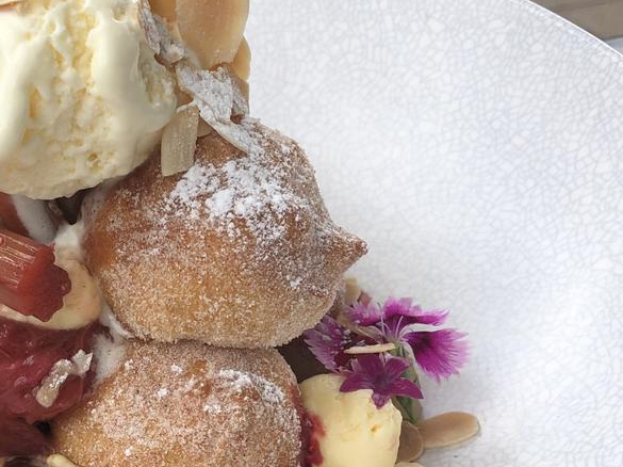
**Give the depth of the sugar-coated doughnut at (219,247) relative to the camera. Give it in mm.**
Around 318 mm.

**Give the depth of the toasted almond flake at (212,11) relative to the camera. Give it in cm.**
Around 32 cm.

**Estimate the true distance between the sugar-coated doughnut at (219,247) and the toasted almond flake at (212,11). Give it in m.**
Around 0.05 m.

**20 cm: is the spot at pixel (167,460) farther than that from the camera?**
Yep.

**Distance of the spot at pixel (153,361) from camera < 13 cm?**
Nope.

